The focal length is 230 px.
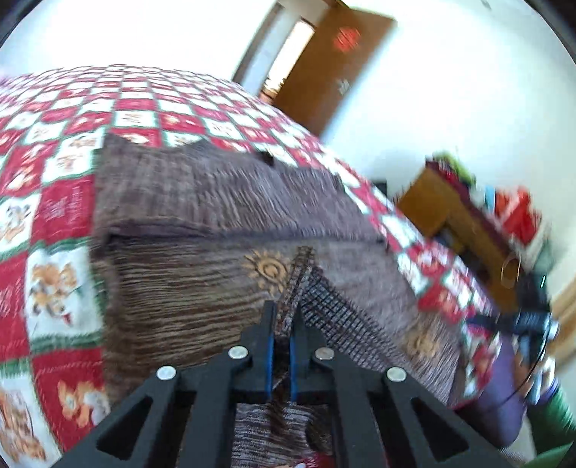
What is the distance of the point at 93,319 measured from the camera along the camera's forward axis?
0.347ft

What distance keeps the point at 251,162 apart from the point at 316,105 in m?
2.371

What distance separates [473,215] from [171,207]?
4.885ft

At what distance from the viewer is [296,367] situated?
7.1 centimetres

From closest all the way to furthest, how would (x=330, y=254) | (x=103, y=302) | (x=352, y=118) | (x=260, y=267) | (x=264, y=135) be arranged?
(x=103, y=302) → (x=260, y=267) → (x=330, y=254) → (x=264, y=135) → (x=352, y=118)

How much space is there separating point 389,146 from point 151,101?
202.3 cm

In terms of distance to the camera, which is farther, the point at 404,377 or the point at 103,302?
the point at 103,302

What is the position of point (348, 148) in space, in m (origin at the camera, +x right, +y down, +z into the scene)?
(0.621, -0.886, 2.222)

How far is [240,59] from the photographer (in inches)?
73.22

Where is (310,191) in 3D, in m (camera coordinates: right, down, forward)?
(0.037, -0.071, 0.380)

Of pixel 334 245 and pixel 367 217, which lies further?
pixel 367 217

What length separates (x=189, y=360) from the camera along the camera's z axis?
4.94 inches

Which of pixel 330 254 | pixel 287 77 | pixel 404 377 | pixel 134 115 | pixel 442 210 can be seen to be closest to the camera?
pixel 404 377

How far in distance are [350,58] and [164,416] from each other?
9.016 ft

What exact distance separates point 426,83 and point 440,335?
2212mm

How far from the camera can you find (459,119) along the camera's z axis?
1.353 meters

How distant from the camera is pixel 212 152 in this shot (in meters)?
0.333

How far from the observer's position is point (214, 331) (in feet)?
0.491

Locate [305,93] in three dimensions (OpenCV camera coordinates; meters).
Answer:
(0.215, -1.662, 2.364)

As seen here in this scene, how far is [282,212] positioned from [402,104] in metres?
2.144

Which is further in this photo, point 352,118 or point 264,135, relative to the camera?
point 352,118

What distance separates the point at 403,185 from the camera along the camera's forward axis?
1.872 meters

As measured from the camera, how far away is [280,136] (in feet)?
1.901
